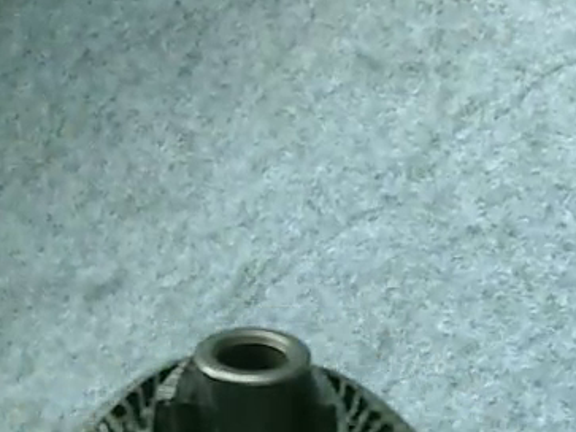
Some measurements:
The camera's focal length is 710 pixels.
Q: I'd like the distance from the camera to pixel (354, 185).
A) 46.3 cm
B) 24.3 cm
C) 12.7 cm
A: B) 24.3 cm
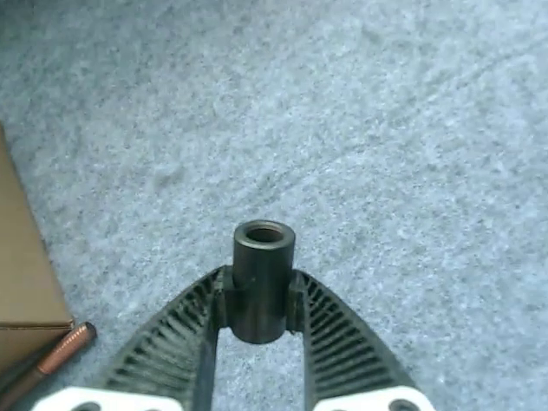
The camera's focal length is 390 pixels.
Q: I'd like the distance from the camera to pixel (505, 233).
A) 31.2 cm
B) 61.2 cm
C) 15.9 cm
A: C) 15.9 cm
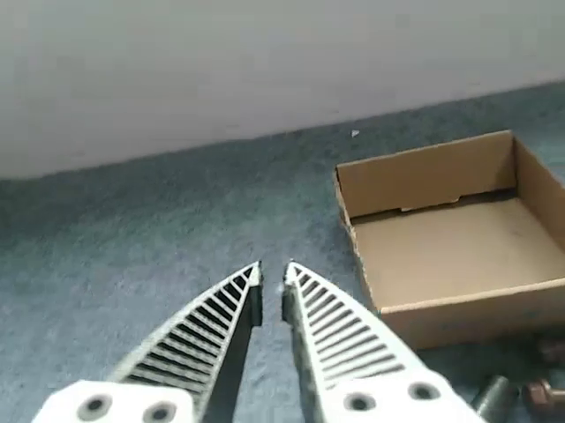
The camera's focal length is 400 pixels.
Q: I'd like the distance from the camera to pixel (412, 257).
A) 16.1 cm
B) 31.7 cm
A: B) 31.7 cm
